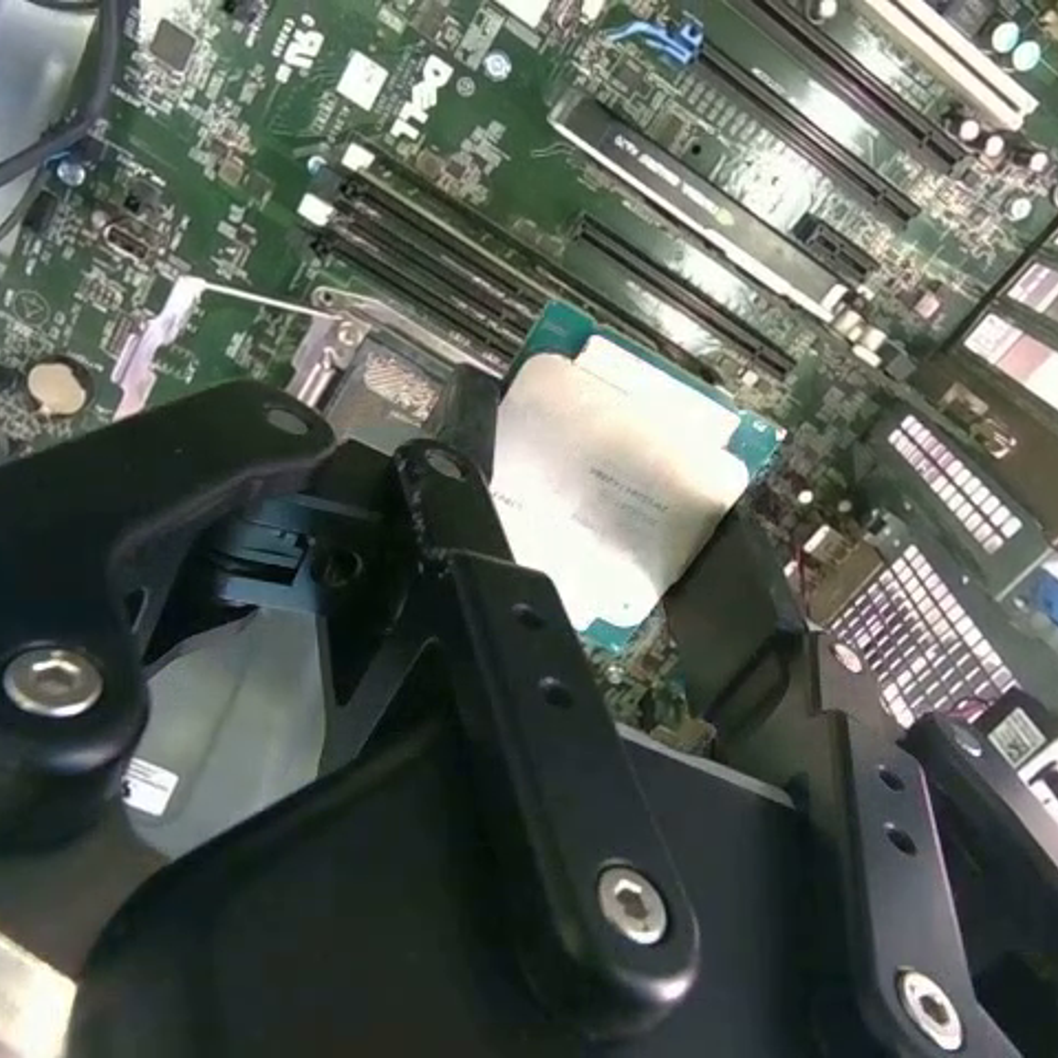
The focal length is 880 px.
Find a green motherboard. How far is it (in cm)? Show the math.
Location: (296, 155)
Endpoints: (47, 188), (990, 290)
Size in pixels = √((990 - 47)² + (290 - 188)²) = 949 px
Real size ≈ 31.7 cm
Distance from the camera = focal length × real size / size in pixels = 880 × 31.7 / 949 = 29.4 cm
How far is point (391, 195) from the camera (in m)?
0.280
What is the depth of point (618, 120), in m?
0.211
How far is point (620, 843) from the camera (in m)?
0.066
